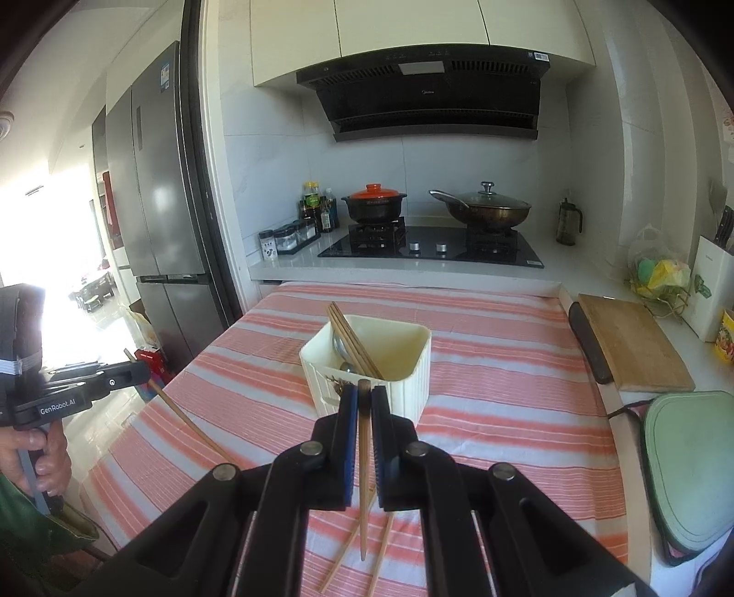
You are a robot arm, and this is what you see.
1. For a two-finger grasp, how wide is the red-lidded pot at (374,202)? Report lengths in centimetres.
Approximately 20.7 centimetres.
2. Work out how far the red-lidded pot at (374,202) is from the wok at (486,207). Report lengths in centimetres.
Approximately 39.2 centimetres.
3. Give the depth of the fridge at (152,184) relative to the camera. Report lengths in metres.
Approximately 0.866 metres.
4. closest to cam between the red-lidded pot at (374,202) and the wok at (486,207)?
The wok.
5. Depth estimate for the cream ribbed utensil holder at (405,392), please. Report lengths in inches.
Approximately 12.8 inches.
